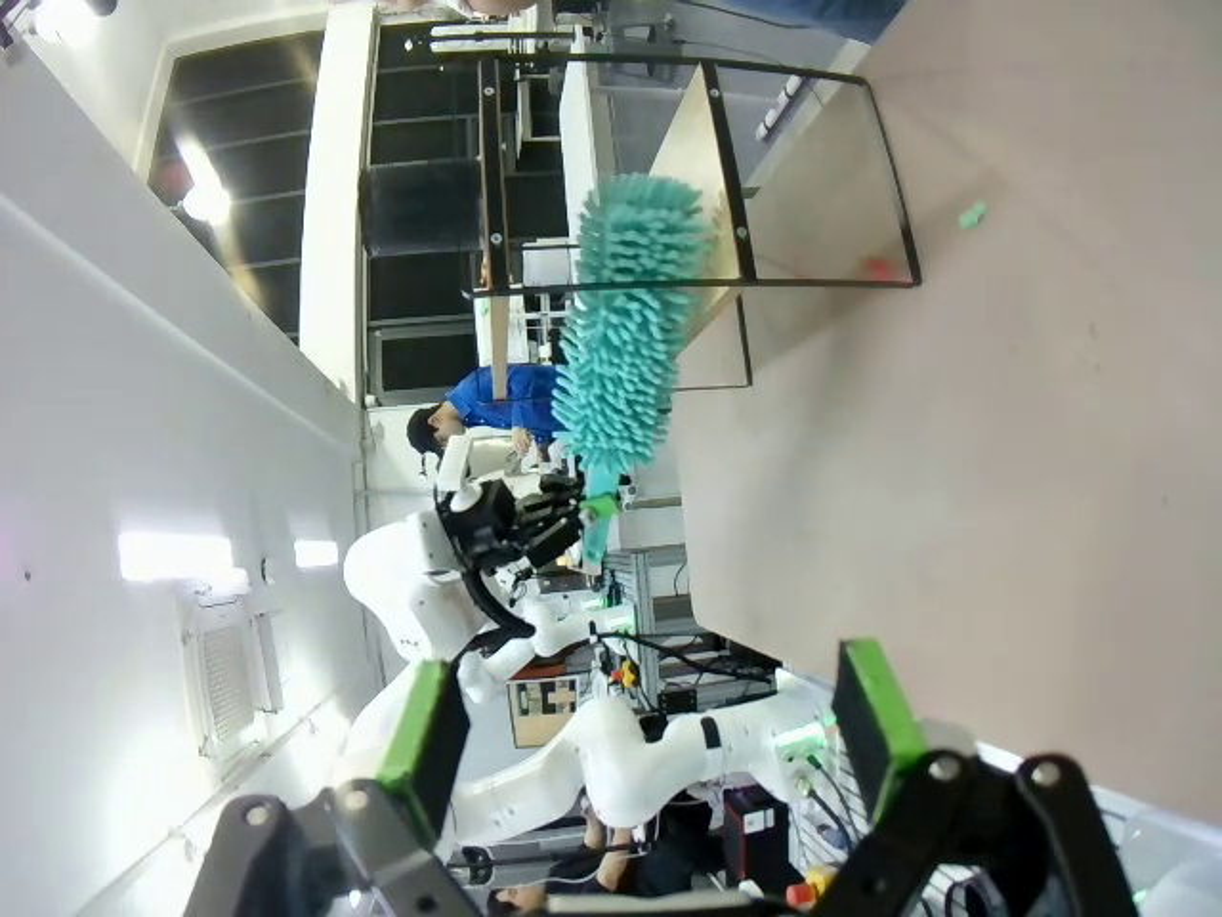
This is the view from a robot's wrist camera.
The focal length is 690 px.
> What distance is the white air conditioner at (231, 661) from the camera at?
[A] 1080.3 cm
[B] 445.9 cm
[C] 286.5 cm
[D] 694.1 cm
[C]
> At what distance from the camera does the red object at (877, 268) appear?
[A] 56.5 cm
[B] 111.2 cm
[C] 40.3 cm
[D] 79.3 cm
[A]
